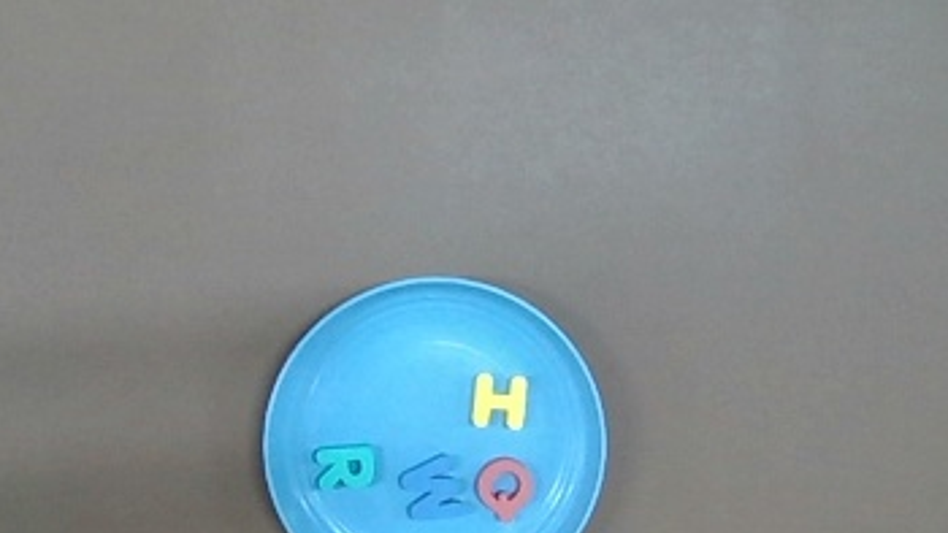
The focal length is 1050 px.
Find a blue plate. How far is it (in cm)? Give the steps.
Location: (434, 434)
Endpoints: (264, 445), (605, 445)
Span in the image = 605 − 264 = 341 px
True span ≈ 19.7 cm
Depth = focal length × true span ÷ span in the image = 1050 × 19.7 ÷ 341 = 60.7 cm
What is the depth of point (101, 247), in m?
0.62
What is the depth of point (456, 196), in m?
0.61
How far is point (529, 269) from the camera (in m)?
0.62
